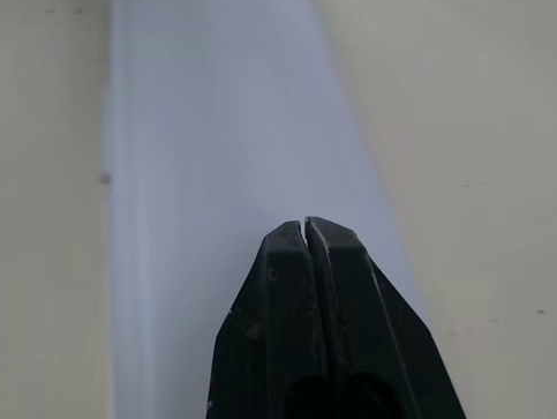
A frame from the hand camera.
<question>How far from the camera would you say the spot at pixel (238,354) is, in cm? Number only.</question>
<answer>6</answer>
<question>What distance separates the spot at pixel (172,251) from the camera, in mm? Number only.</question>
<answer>103</answer>
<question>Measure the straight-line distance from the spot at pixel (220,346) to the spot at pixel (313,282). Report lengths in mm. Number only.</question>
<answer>17</answer>
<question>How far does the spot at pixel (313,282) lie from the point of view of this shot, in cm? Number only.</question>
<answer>7</answer>
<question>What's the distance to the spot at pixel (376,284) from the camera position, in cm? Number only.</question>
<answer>7</answer>
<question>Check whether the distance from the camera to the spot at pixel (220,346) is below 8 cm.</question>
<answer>yes</answer>
